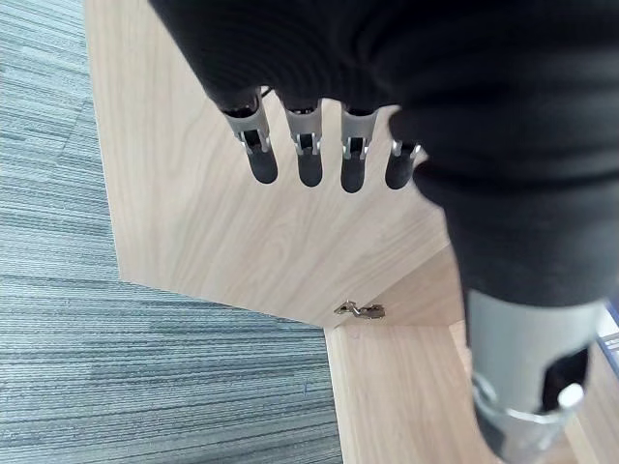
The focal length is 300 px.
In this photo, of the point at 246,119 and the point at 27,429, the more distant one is the point at 27,429.
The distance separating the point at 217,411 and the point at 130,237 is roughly 12 inches.
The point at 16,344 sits 17 inches from the camera.
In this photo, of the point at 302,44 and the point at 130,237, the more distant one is the point at 130,237.
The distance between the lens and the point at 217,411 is 19 inches.
